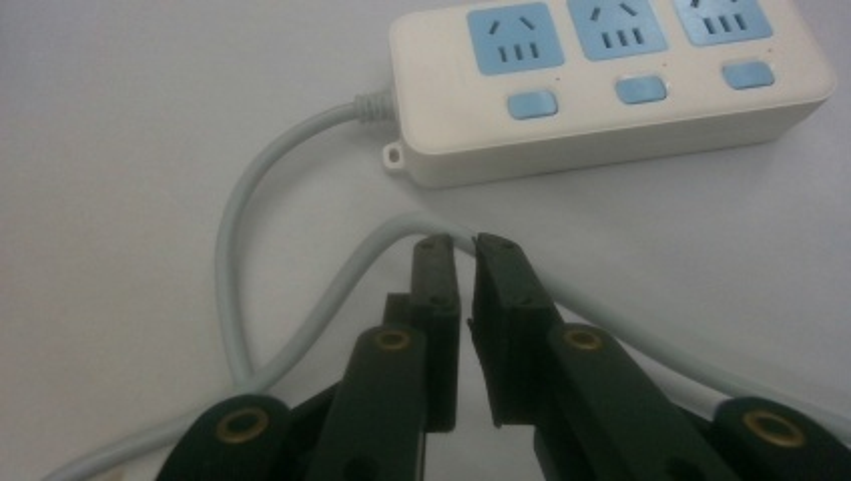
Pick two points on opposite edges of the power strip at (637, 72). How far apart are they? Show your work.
Physical span ≈ 16.4 cm
Edges: (397, 103), (820, 50)
Span in pixels = √((820 − 397)² + (103 − 50)²) = 426 px
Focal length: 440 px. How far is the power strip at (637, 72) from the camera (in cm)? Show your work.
Distance = focal length × physical span ÷ span in pixels = 440 × 16.4 ÷ 426 = 16.9 cm
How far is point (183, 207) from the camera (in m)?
0.188
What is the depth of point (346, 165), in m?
0.192
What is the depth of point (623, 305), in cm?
16.7
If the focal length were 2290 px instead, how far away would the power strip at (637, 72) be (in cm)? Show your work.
Distance = focal length × physical span ÷ span in pixels = 2290 × 16.4 ÷ 426 = 88.2 cm
